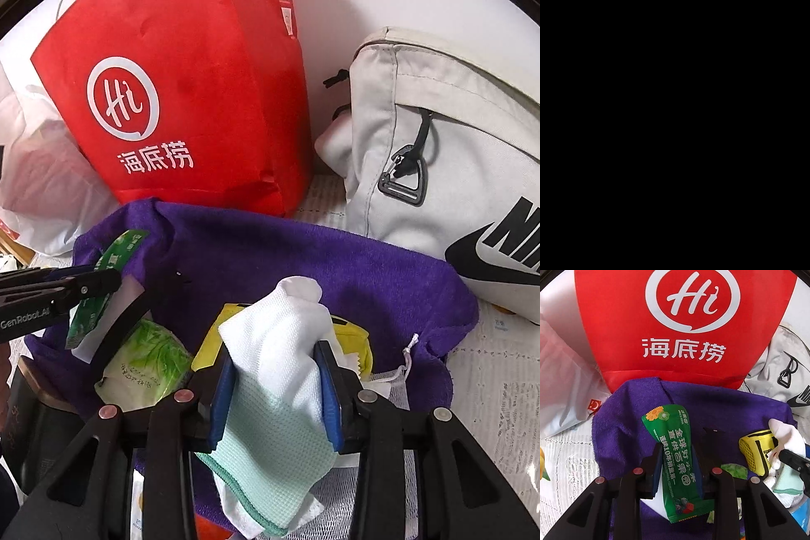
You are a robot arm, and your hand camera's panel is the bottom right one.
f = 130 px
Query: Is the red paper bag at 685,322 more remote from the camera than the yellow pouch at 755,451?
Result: no
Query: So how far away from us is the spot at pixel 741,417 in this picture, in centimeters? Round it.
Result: 20
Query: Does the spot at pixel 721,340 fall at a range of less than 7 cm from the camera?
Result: no
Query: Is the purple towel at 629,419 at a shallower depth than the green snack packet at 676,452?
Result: no
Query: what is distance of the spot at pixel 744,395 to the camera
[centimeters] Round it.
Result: 19
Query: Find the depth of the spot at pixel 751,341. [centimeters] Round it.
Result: 12
